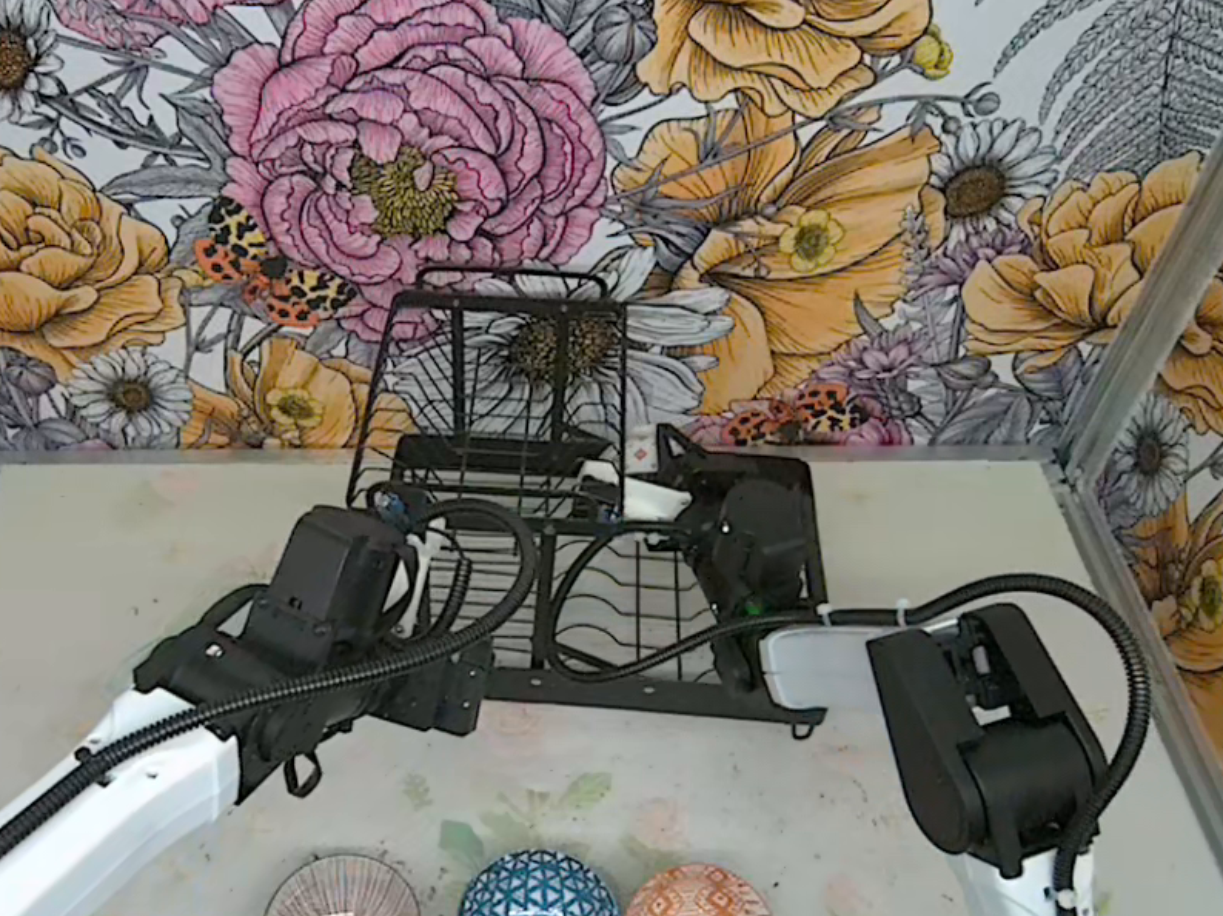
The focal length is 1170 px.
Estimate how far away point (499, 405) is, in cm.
124.0
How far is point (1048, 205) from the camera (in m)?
1.06
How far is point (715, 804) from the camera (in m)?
0.99
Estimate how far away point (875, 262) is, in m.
1.10
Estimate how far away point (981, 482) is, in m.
1.24
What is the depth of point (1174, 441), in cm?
112.8
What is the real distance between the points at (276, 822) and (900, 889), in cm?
50.8
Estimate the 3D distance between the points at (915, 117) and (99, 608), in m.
0.85
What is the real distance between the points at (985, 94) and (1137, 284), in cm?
28.3
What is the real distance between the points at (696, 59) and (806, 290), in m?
0.26
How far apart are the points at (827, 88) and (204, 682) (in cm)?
73.9
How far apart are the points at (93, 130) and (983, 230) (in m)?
0.80
